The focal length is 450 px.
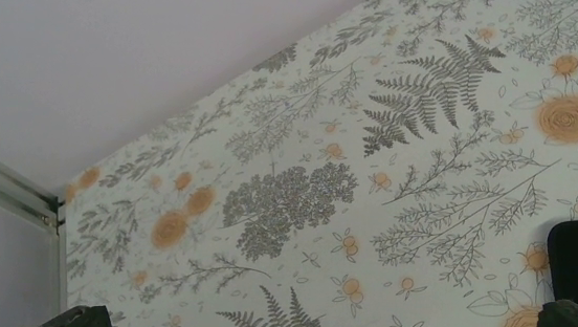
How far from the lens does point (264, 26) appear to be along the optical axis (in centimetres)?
51.3

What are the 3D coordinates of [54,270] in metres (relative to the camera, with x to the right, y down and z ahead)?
(-0.259, 0.119, 0.514)

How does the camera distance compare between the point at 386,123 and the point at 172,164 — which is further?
the point at 172,164

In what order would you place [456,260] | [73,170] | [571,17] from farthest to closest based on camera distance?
[73,170]
[571,17]
[456,260]

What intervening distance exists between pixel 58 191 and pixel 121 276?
0.20 meters

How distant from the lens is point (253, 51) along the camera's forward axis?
0.53 m

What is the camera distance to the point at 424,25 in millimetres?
458

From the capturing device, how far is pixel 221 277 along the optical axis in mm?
393

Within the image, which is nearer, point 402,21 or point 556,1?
point 556,1

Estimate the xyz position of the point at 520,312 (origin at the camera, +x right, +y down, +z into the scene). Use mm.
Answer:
(150, 97, 284)

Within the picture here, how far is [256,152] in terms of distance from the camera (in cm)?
45.8

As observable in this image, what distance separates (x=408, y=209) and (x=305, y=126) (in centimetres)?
14.2

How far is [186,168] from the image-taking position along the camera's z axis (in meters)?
0.49

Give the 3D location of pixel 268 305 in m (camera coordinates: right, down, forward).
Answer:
(-0.016, 0.113, 0.361)

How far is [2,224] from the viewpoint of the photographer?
509 mm

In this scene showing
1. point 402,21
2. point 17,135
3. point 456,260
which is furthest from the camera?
point 17,135

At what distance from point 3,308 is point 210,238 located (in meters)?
0.22

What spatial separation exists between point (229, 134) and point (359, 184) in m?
0.17

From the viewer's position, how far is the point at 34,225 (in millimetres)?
550

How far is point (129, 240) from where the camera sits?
46.3 cm

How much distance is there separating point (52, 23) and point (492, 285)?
0.44m

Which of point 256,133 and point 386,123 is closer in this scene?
point 386,123

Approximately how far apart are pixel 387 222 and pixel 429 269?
0.166ft
